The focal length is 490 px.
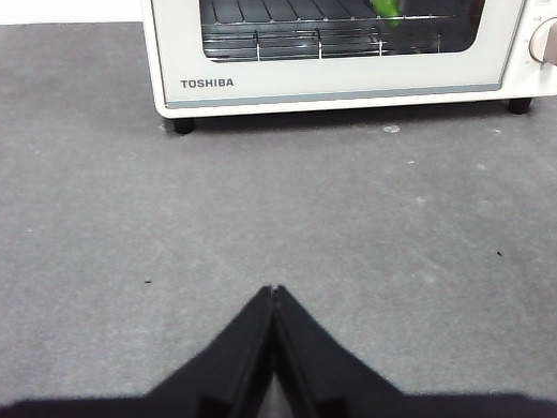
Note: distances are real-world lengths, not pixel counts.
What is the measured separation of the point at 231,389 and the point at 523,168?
37.6cm

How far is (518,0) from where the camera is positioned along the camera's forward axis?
38.3 centimetres

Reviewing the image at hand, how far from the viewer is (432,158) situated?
0.40 meters

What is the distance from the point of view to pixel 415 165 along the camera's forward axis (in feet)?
1.29

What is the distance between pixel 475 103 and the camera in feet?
1.59

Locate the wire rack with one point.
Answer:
(330,39)

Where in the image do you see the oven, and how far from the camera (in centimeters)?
(350,74), 40.3 centimeters

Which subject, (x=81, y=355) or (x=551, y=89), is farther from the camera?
(x=551, y=89)

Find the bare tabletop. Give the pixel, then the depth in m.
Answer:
(83,225), 0.327 m

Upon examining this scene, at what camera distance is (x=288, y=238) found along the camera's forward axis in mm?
320

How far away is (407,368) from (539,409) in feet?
0.66

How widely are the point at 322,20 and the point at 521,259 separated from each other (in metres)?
0.22

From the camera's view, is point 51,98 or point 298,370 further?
point 51,98

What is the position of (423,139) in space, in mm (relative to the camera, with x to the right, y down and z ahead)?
(127, -61, 427)

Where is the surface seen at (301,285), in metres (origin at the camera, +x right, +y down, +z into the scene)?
(0.014, 0.045, 0.287)

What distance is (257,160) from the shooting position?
1.303ft

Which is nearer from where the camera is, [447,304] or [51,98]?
[447,304]

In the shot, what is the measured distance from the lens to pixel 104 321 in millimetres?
264

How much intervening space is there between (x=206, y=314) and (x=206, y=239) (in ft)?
0.21

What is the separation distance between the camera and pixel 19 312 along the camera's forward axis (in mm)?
267
